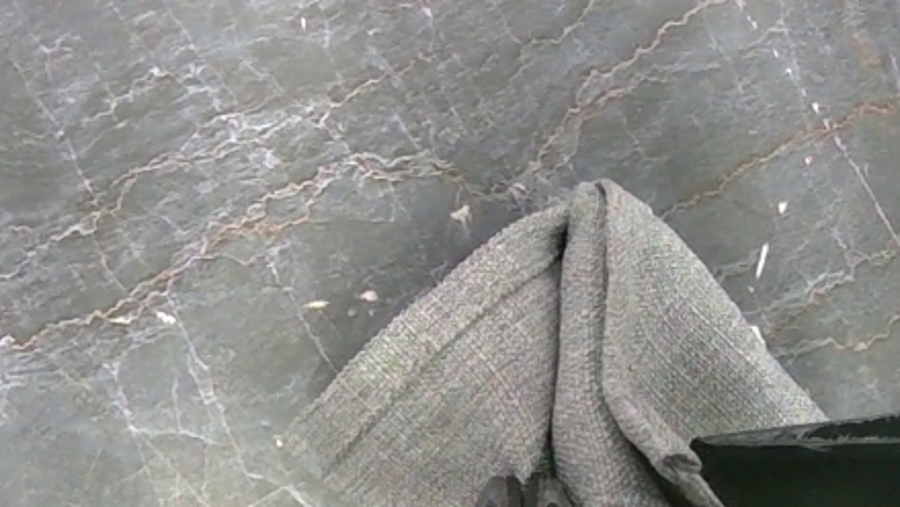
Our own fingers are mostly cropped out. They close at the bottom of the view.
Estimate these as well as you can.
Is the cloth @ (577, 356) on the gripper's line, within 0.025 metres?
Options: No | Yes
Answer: Yes
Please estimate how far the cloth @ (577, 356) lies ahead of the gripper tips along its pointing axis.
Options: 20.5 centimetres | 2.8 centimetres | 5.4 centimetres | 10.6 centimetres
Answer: 2.8 centimetres
